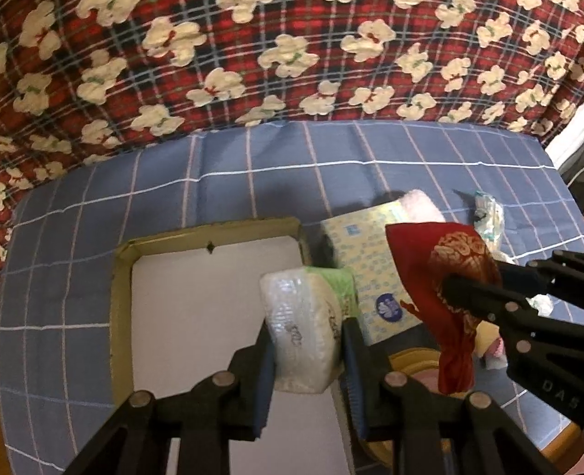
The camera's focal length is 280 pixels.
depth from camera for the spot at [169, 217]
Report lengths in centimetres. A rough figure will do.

roughly 33 cm

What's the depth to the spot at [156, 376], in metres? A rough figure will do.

roughly 0.23 m

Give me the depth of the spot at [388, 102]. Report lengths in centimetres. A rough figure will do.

roughly 42 cm

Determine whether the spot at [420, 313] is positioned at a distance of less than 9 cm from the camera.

nope

